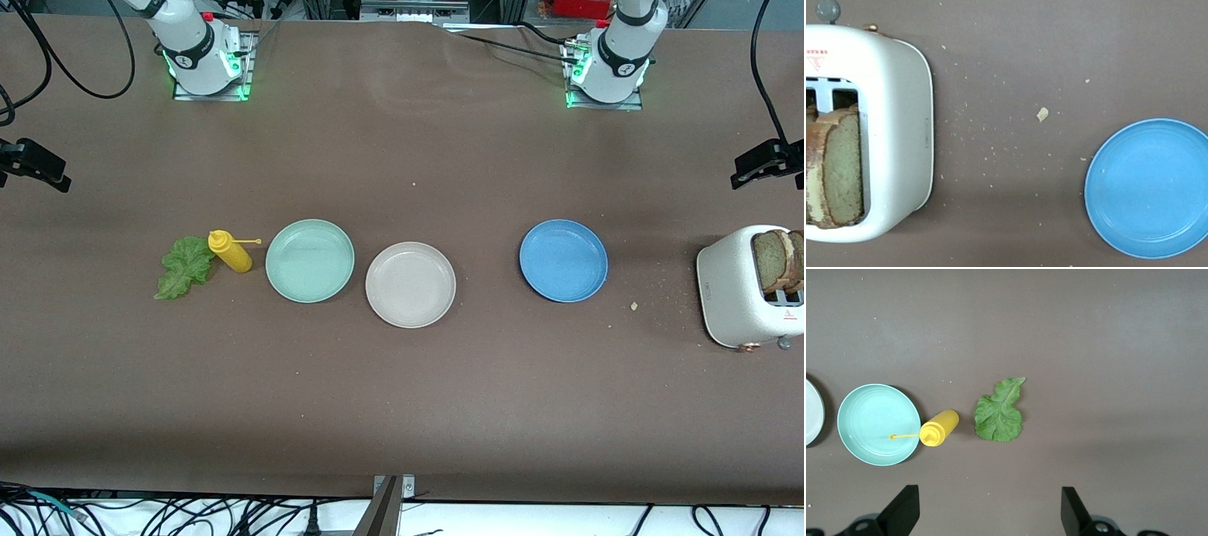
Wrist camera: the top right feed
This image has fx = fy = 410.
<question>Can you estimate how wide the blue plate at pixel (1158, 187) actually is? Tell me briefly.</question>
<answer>Maybe 19.9 cm.</answer>
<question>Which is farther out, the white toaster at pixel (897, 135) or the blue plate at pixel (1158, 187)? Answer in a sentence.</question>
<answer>It's the blue plate.</answer>
